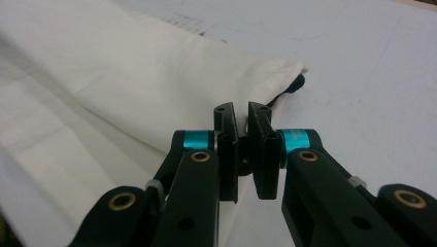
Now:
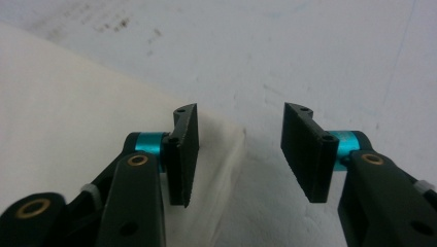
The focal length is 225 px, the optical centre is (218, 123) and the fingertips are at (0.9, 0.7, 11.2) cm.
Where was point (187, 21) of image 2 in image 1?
[242, 38]
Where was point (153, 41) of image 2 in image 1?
[220, 46]
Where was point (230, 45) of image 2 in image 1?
[270, 53]
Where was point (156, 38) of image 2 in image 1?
[223, 44]
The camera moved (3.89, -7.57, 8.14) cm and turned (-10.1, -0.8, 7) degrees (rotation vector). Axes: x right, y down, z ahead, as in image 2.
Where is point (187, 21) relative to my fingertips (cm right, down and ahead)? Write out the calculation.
Match in image 1: (242, 38)
Lens distortion: small
With the camera's turn undone = (242, 38) rotated by (10.1, 0.8, -7) degrees = (233, -14)
Disparity in x = 233 − 187 = 46 px
Pixels from centre = 233 − 218 = 15 px
Depth = (focal length × move right − pixels from centre × move ahead) ÷ disparity = (225 × 3.89 − 15 × 8.14) ÷ 46 = (875.25 − 122.1) ÷ 46 = 753.15 ÷ 46 = 16.4 cm
Right of the camera = (x − centre x) × depth ÷ focal length = (187 − 218) × 16.4 ÷ 225 = -2.3 cm
Down from the camera = (y − centre y) × depth ÷ focal length = (21 − 123) × 16.4 ÷ 225 = -7.4 cm
From the fingertips = (right, down, depth) − fingertips = (-2.3, -7.4, 16.4) − (0.9, 0.7, 11.2) = (-3.2, -8.1, 5.2) cm
Would the fingertips close on that exact spot? no
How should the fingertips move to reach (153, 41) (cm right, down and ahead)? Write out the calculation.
Match in image 1: (220, 46)
Lens distortion: small
With the camera's turn undone = (220, 46) rotated by (10.1, 0.8, -7) degrees = (211, -1)
Disparity in x = 211 − 153 = 58 px
Pixels from centre = 211 − 218 = -7 px
Depth = (focal length × move right − pixels from centre × move ahead) ÷ disparity = (225 × 3.89 − (-7) × 8.14) ÷ 58 = (875.25 − (-56.98)) ÷ 58 = 932.23 ÷ 58 = 16.1 cm
Right of the camera = (x − centre x) × depth ÷ focal length = (153 − 218) × 16.1 ÷ 225 = -4.7 cm
Down from the camera = (y − centre y) × depth ÷ focal length = (41 − 123) × 16.1 ÷ 225 = -5.9 cm
From the fingertips = (right, down, depth) − fingertips = (-4.7, -5.9, 16.1) − (0.9, 0.7, 11.2) = (-5.6, -6.6, 4.9) cm
Would the fingertips close on that exact spot? no
